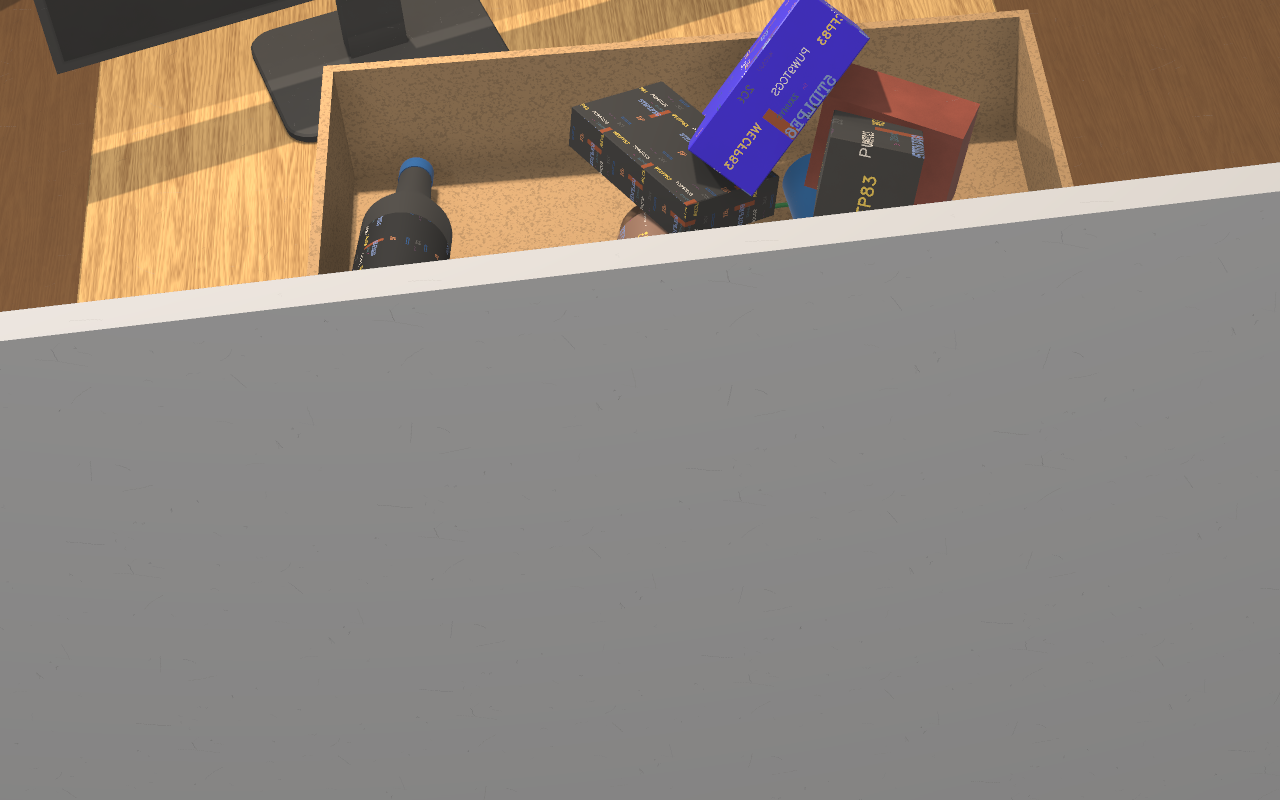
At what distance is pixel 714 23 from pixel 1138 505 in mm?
1027

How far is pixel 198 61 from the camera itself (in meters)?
2.198

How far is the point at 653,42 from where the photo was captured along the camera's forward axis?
1979mm

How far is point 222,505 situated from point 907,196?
706 millimetres

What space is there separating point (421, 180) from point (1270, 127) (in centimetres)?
139.5

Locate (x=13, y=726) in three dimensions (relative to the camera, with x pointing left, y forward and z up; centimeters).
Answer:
(35.1, 130.7, -18.3)

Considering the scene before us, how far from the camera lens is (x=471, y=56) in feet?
6.504

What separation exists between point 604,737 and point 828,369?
1.047 feet

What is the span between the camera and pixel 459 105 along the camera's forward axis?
201.3 cm

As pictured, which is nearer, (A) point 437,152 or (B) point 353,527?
(B) point 353,527

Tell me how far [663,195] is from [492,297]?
0.732m

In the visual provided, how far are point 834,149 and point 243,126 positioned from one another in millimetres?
650

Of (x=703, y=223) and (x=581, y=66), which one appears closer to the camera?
(x=703, y=223)

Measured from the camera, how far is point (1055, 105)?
3.023 metres

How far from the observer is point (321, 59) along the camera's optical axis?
2171mm

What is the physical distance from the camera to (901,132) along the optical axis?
1789 millimetres

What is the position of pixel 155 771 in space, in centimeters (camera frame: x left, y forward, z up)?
(28.0, 135.1, -21.5)

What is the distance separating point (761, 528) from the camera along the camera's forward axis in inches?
49.10

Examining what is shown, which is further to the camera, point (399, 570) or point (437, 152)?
point (437, 152)

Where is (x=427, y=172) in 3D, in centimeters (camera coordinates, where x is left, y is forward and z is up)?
(18.4, 201.6, 19.6)

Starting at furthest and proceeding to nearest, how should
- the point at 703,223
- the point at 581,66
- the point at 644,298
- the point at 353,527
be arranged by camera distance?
the point at 581,66, the point at 703,223, the point at 353,527, the point at 644,298

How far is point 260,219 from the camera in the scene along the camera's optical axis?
203.9 centimetres

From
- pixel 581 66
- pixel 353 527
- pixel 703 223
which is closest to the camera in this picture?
pixel 353 527
